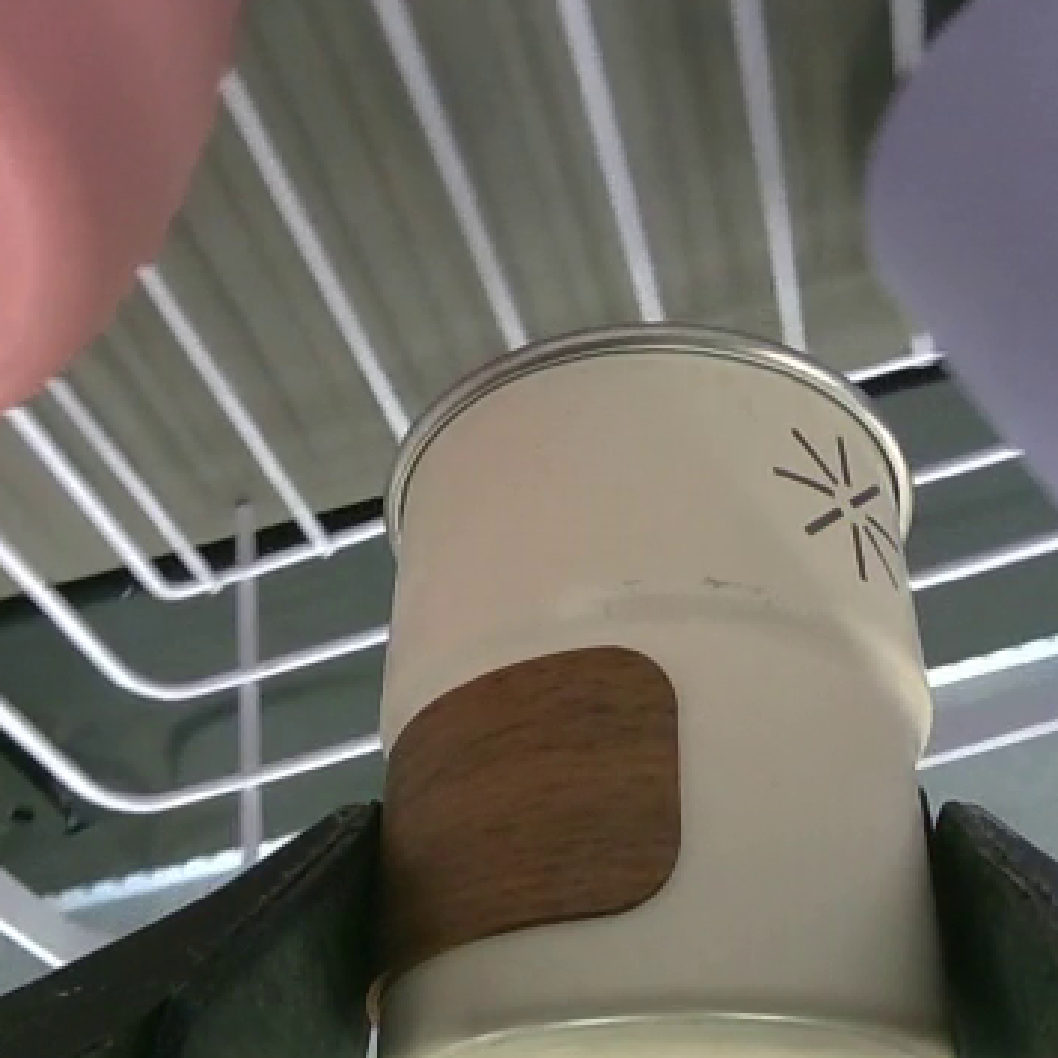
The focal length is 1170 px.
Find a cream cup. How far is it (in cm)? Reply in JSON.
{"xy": [655, 735], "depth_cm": 11.9}
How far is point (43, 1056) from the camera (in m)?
0.07
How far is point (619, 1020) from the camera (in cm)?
10.6
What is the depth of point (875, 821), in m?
0.12
